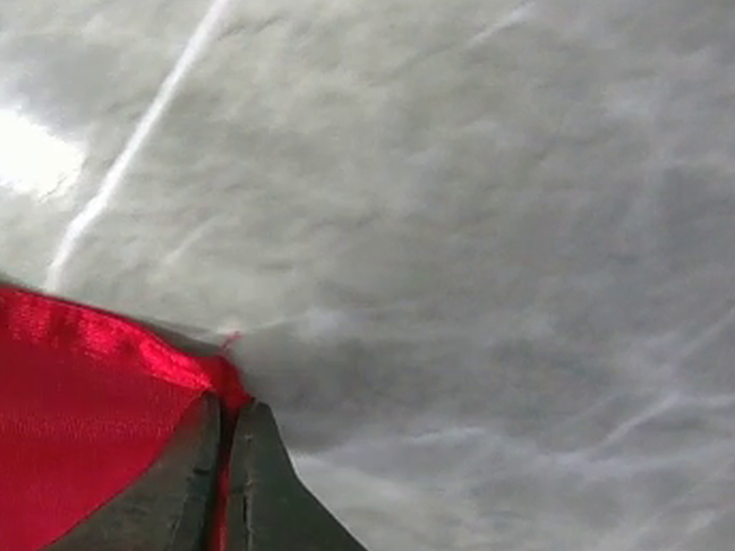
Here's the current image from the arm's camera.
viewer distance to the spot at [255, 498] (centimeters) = 9.5
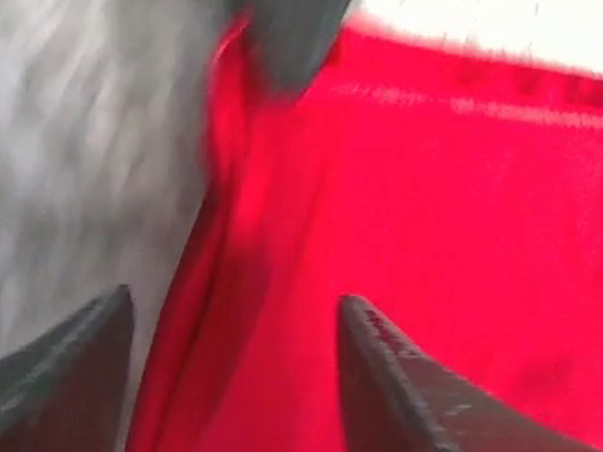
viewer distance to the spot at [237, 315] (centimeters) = 19.3
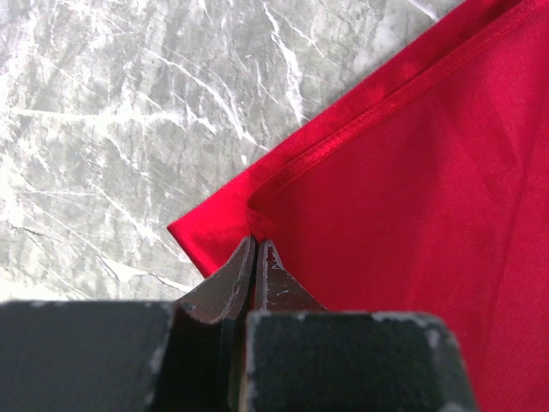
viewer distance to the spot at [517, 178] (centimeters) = 16.1
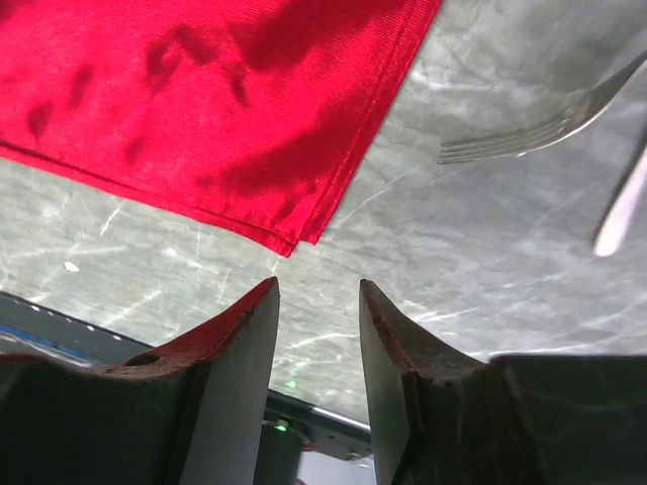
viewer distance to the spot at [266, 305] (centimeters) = 12.5
